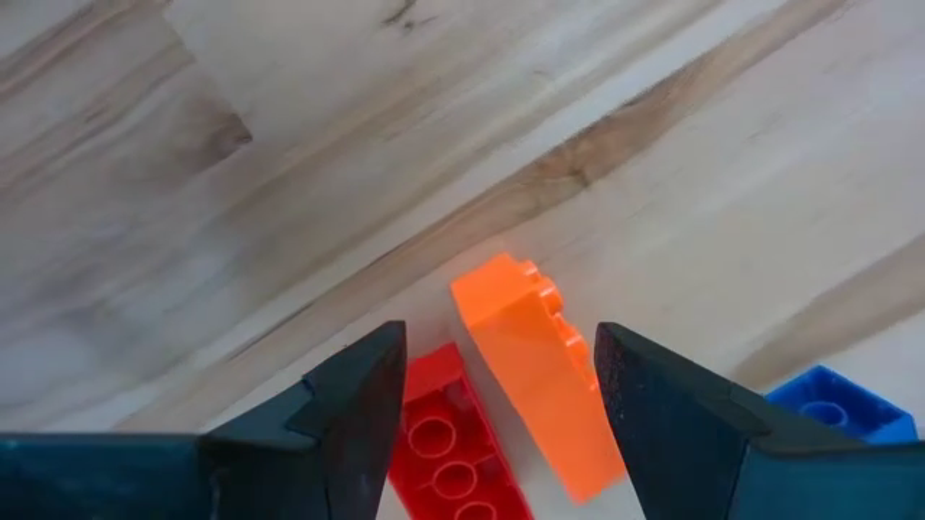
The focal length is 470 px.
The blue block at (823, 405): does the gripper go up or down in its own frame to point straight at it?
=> Down.
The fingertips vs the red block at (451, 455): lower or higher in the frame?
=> Higher.
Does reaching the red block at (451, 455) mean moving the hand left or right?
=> Left.
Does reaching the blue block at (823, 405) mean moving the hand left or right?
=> Right.
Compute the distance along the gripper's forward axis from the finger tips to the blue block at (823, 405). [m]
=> Around 0.035 m.
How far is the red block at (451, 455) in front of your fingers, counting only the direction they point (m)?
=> Around 0.008 m.
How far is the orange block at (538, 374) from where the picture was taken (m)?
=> Around 0.118 m.
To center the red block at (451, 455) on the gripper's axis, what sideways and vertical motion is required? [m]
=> Left by 0.014 m, down by 0.040 m.
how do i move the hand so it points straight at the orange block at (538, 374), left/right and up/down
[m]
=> Right by 0.008 m, down by 0.011 m.
